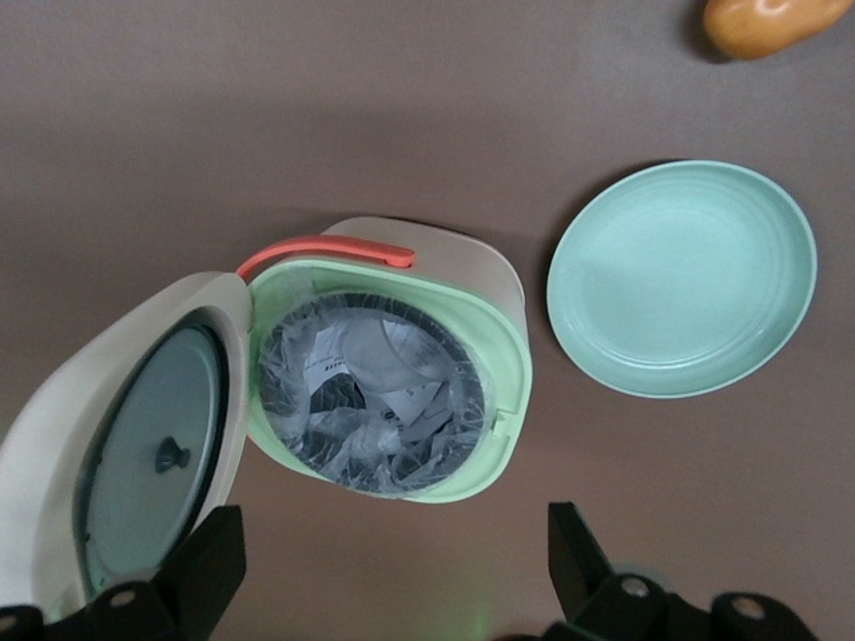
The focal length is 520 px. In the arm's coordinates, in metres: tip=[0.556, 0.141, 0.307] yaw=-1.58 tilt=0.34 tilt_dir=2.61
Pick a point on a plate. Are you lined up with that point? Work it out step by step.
Plate: pixel (681, 283)
Spot straight below the gripper: (461, 308)
Offset right in the picture ~ 0.164 m
Offset up in the picture ~ -0.039 m, after correcting for the viewing angle (in raw pixels, the point is above the landing spot)
Picture right, in the arm's axes = (cos(yaw), sin(yaw)) = (cos(-1.58), sin(-1.58)) = (-0.009, -1.000)
Picture up, in the arm's axes = (-sin(yaw), cos(yaw)) = (1.000, -0.009)
Move = offset right * picture right + offset up * picture up = 0.164 * (-0.009, -1.000) + (-0.039) * (1.000, -0.009) = (-0.040, -0.164) m
New position = tip + move = (0.556, 0.141) + (-0.040, -0.164) = (0.516, -0.023) m
Distance to move = sqrt((-0.040)**2 + (-0.164)**2) = 0.169 m
Lined up (within 0.02 m)? 0.169 >= 0.02, so no
